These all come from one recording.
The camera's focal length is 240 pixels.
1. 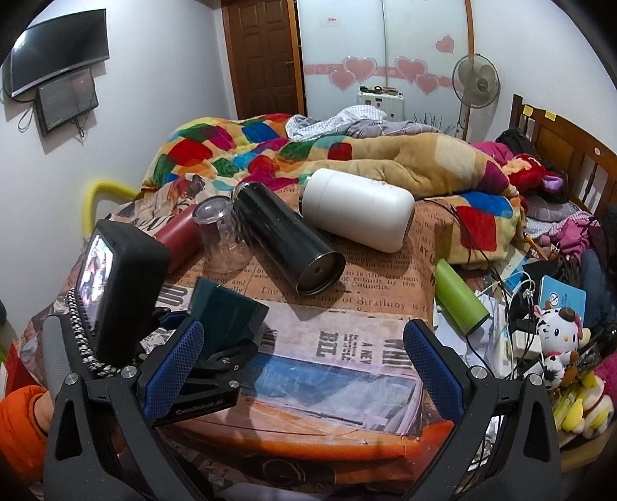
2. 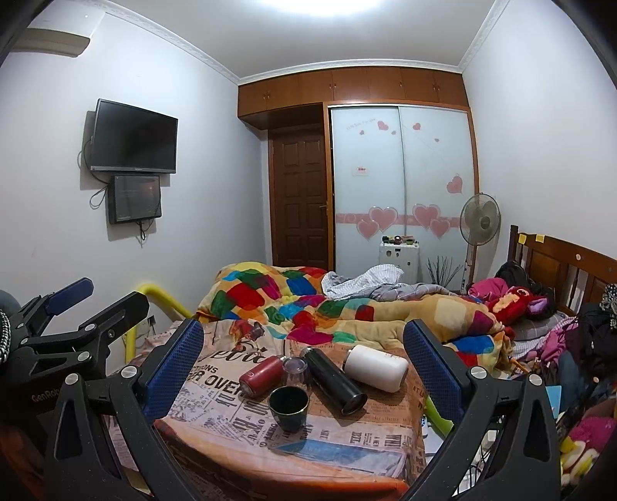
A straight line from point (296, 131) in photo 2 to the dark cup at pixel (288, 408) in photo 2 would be 121.7 in long.
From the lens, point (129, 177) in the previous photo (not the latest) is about 48.5 in away.
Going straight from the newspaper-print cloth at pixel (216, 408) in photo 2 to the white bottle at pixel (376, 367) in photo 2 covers 13.9 in.
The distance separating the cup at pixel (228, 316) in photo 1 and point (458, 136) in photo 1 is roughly 79.7 in.
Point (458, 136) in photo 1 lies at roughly 54.8 in from the camera.
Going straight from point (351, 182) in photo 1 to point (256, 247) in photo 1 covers 6.0 in.
